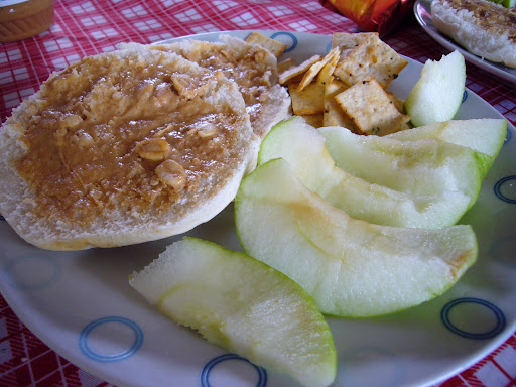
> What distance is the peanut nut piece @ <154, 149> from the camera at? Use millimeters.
193 mm
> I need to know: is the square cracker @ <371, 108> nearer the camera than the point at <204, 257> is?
no
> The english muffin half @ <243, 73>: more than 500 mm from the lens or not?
no
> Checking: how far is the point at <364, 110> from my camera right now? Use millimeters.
227 mm
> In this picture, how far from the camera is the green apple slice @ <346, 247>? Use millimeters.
172 mm
